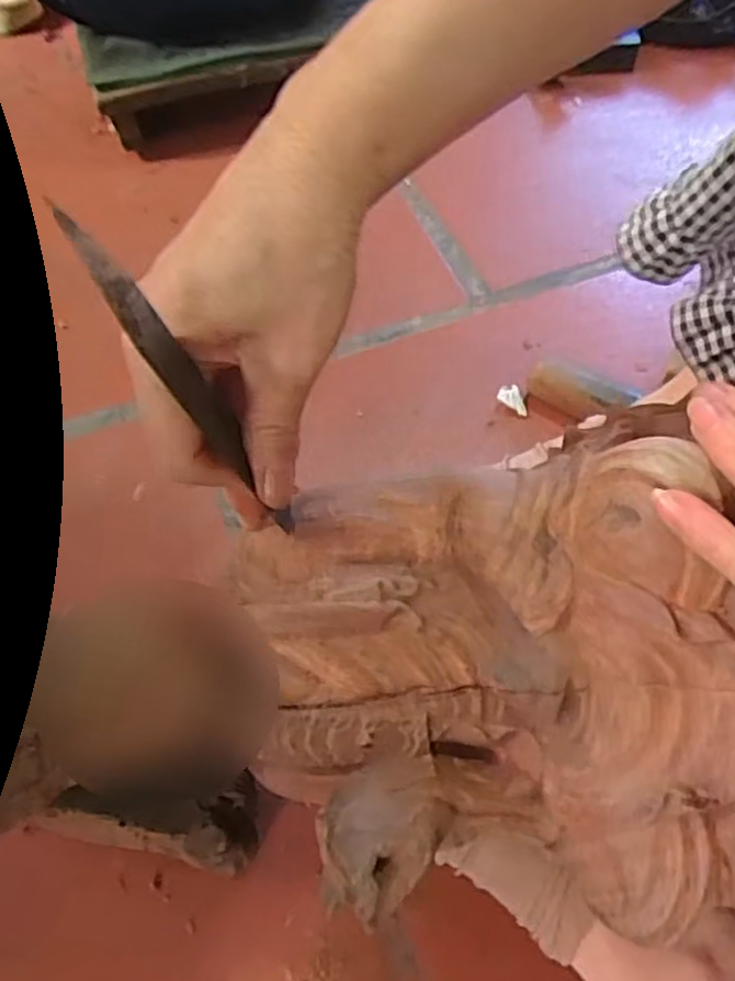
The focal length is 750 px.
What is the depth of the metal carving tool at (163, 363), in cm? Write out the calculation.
Opposite edges: (46, 200), (254, 483)
Actual span across the view: about 11.2 cm
Span in the image = sqrt((254 - 46)^2 + (483 - 200)^2) = 351 px
Distance from the camera = focal length * actual span / span in the image = 750 * 11.2 / 351 = 23.9 cm
